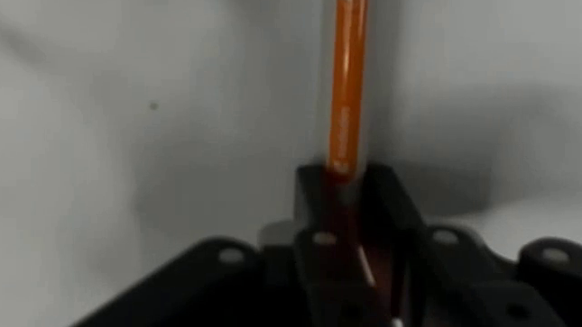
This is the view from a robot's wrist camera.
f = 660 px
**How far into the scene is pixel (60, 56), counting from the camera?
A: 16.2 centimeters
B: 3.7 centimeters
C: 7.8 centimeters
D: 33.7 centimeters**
A

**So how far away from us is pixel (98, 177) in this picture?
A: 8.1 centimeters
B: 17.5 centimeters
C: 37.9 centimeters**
B

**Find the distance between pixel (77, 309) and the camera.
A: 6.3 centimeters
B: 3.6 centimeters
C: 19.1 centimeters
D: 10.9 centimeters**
C

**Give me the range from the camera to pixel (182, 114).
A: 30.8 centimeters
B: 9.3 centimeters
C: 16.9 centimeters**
C

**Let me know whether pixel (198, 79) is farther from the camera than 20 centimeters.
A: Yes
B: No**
B

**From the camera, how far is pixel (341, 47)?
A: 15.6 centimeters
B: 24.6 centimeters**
A

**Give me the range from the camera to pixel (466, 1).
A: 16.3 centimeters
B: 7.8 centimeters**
A

